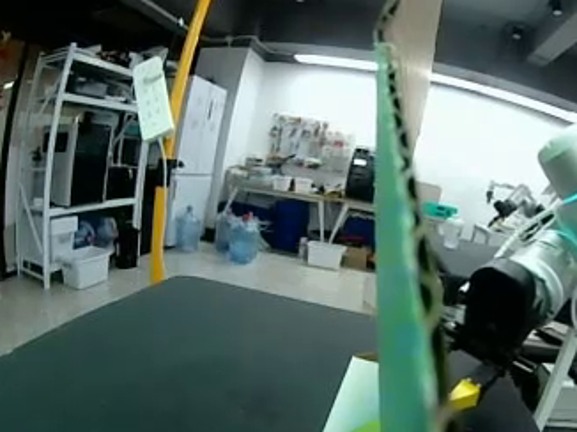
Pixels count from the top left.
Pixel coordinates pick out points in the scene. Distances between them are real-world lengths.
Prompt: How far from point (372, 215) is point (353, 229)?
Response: They're about 29.6 cm apart.

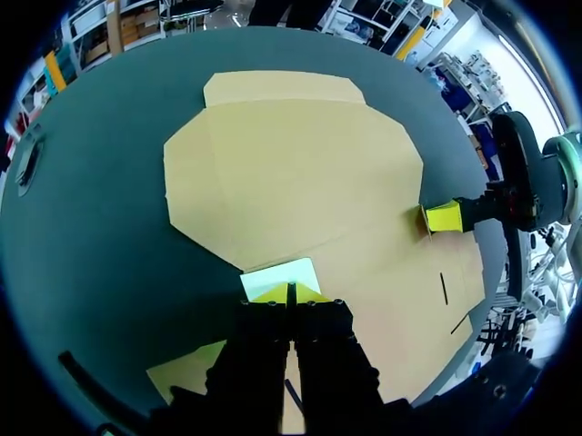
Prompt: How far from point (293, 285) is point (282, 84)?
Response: They're about 18.6 cm apart.

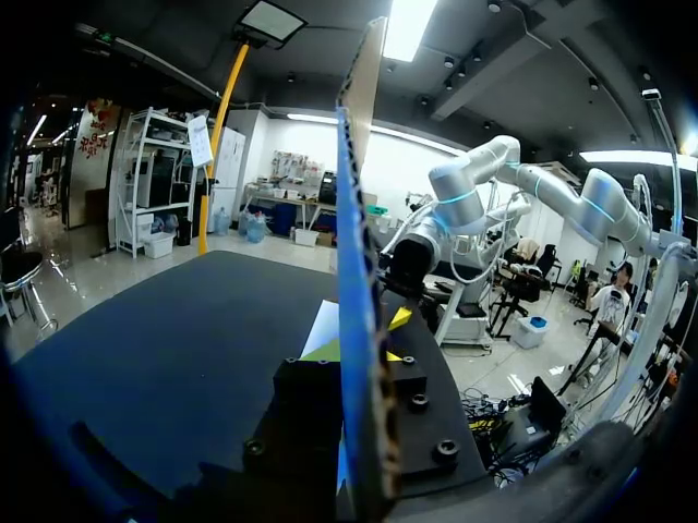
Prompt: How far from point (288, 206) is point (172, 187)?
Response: They're about 225.5 cm apart.

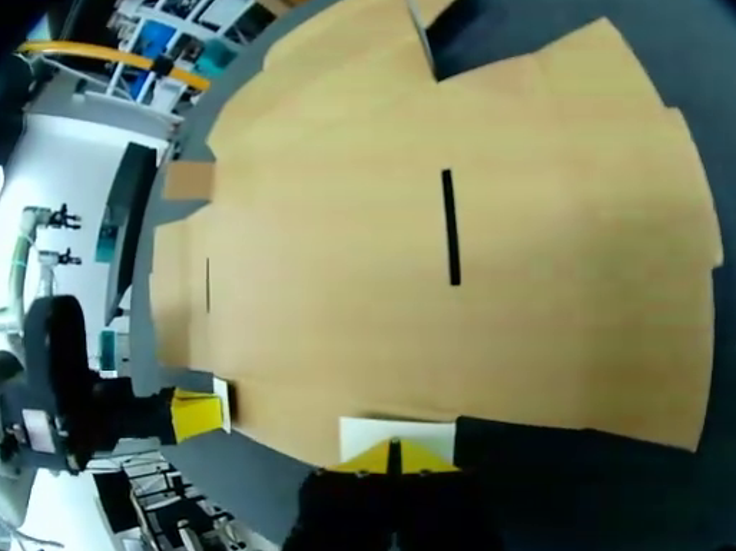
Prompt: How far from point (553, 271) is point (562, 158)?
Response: They're about 4.3 cm apart.

